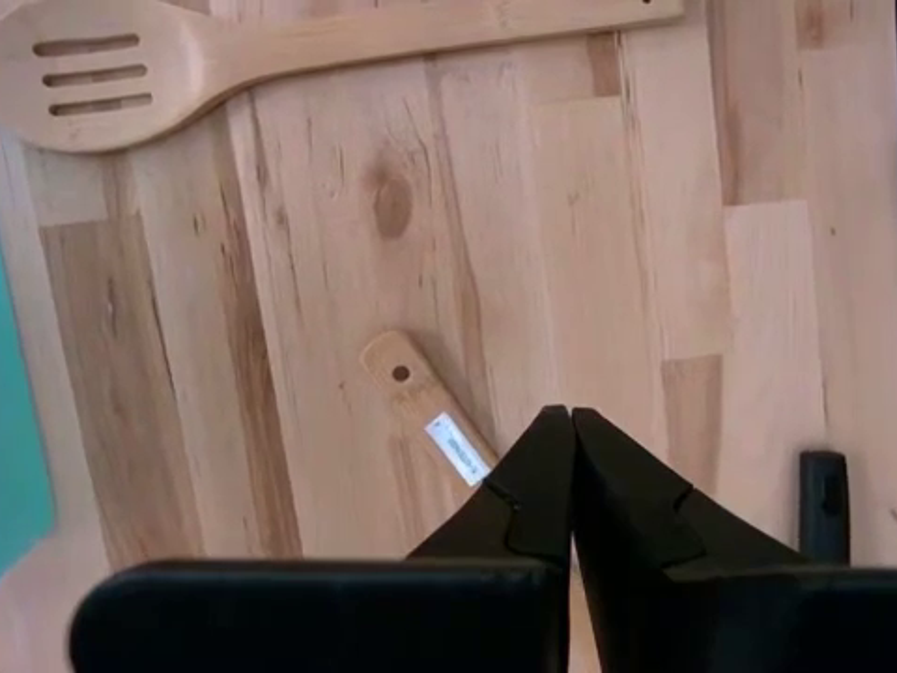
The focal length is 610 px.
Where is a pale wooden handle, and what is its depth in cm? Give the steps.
Location: (400, 371)
Edge pixels: (405, 423), (449, 391)
Apparent size = √((449 - 405)² + (423 - 391)²) = 54 px
Actual size ≈ 2.5 cm
Depth = focal length · actual size / apparent size = 610 · 2.5 / 54 = 28.2 cm
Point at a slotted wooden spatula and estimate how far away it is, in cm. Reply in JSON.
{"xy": [101, 71], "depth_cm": 25.5}
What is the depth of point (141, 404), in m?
0.275
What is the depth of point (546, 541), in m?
0.062
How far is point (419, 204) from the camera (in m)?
0.278
